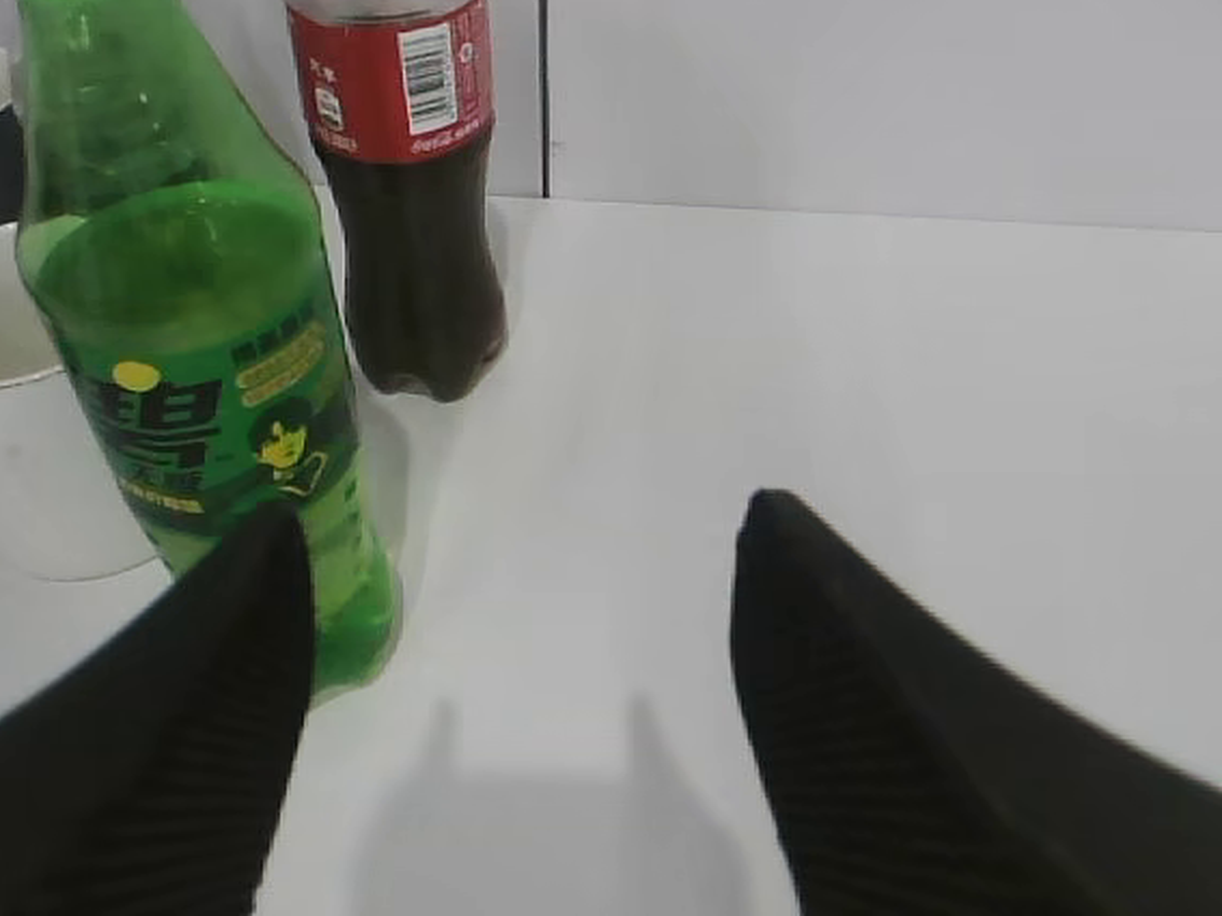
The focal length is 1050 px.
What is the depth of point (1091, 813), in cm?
6.4
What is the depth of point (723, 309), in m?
0.432
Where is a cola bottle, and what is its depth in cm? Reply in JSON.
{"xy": [386, 1], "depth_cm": 31.7}
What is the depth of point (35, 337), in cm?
37.8
